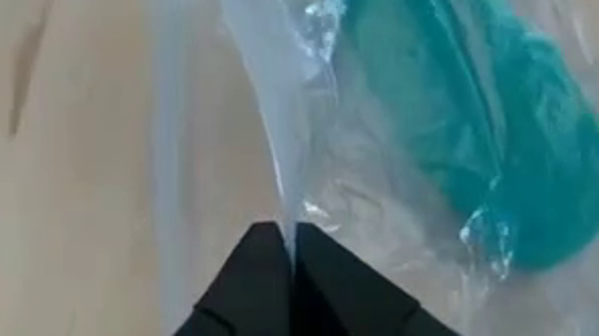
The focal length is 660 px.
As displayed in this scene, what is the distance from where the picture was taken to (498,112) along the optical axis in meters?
0.198

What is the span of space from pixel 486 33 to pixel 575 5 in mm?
63

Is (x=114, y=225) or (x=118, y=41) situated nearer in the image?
(x=114, y=225)

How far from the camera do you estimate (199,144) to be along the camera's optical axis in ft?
0.695

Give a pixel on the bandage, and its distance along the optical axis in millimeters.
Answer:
(466, 94), 198 millimeters

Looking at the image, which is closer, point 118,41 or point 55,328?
point 55,328

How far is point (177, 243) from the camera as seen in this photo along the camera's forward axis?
7.89 inches

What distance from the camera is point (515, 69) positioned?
20.1cm

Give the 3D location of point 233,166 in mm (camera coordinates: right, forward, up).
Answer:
(-22, 211, 0)

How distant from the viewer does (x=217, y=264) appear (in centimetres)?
20.0

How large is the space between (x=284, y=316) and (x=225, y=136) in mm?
144

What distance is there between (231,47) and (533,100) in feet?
0.317

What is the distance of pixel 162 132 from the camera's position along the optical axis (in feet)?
0.694

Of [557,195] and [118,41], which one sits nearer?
[557,195]

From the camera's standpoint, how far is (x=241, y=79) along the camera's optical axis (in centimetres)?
22.1

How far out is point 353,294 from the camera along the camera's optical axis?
0.081 m

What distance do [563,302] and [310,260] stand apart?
5.74 inches

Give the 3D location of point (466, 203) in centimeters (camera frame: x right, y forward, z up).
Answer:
(4.8, 19.9, -1.0)
